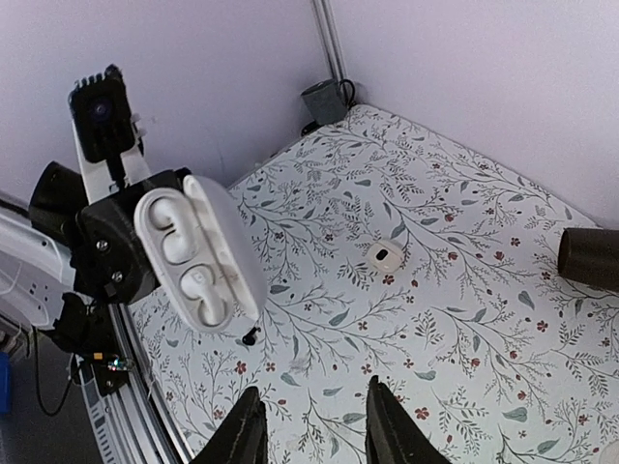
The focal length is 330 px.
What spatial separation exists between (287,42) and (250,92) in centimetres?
14.5

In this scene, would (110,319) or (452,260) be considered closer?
(452,260)

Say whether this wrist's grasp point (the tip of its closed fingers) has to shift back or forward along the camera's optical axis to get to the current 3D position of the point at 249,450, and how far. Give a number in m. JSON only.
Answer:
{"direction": "back", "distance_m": 0.022}

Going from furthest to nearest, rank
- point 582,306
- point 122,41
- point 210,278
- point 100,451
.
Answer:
1. point 122,41
2. point 100,451
3. point 582,306
4. point 210,278

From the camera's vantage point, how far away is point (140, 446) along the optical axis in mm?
382

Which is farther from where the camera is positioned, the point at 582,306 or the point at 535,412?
the point at 582,306

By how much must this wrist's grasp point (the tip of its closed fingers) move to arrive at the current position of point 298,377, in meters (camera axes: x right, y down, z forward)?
(-0.018, 0.145, 0.318)

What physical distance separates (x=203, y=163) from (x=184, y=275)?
640 mm

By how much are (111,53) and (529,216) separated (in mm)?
774

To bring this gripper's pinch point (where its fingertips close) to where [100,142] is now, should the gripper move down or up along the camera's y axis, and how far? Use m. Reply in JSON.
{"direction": "up", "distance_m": 0.107}

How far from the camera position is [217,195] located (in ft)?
0.385

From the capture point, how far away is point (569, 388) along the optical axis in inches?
11.60

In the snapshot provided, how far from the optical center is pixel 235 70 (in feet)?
2.066

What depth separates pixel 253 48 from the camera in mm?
624

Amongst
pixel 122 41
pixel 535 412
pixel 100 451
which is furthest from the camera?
pixel 122 41

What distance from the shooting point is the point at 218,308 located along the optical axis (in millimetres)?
124

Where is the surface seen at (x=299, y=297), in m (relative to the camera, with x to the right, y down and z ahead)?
(-0.017, 0.101, 0.490)

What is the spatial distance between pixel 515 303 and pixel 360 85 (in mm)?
607

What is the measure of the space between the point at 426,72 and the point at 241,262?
0.596 meters

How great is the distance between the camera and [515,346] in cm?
35.4

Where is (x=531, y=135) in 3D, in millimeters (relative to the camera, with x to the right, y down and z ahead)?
(370, -158, 453)

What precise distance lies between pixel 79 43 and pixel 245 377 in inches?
24.07

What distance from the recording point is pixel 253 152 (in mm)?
776

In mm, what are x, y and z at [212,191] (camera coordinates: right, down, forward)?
(-36, -14, 116)

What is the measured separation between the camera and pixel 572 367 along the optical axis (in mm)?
308

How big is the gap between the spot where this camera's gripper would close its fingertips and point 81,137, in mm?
192

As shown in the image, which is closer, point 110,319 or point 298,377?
point 298,377
